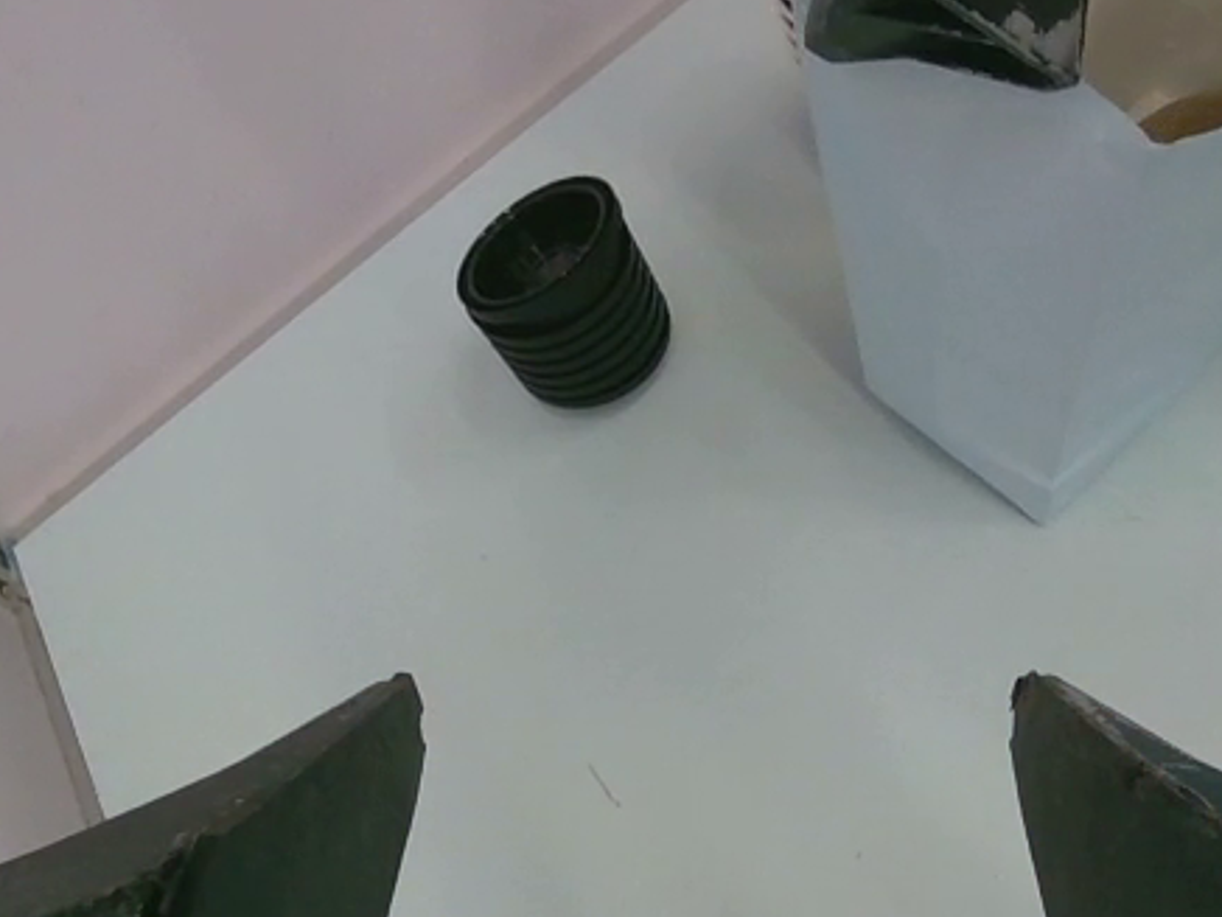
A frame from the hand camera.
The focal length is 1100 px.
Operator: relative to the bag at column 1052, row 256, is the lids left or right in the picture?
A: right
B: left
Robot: B
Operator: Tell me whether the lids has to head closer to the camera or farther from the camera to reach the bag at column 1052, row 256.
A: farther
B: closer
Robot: B
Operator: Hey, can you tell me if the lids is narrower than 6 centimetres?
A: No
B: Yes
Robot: A
